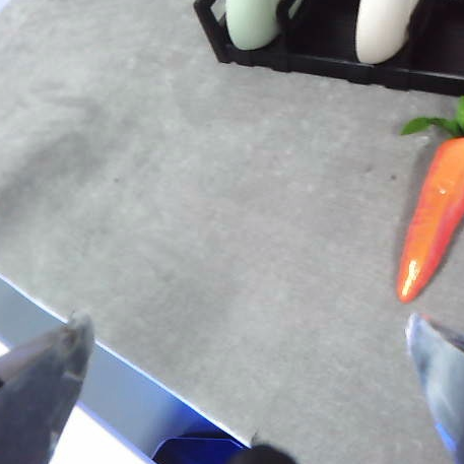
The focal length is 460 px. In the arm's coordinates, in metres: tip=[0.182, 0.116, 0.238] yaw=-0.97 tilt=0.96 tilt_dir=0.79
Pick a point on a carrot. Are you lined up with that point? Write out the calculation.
Carrot: pixel (457, 168)
Spot straight below the gripper: (337, 446)
Offset right in the image ≈ 0.117 m
Offset up in the image ≈ 0.190 m
Image right, in the arm's axes = (cos(yaw), sin(yaw)) = (cos(-0.97), sin(-0.97)) = (0.565, -0.825)
Image up, in the arm's axes = (-sin(yaw), cos(yaw)) = (0.825, 0.565)
Move = offset right * image right + offset up * image up = 0.117 * (0.565, -0.825) + 0.190 * (0.825, 0.565) = (0.223, 0.011) m
New position = tip + move = (0.182, 0.116) + (0.223, 0.011) = (0.405, 0.127) m
Length of the move = sqrt(0.223^2 + 0.011^2) = 0.223 m
Lined up (within 0.02 m)? 0.223 >= 0.02, so no
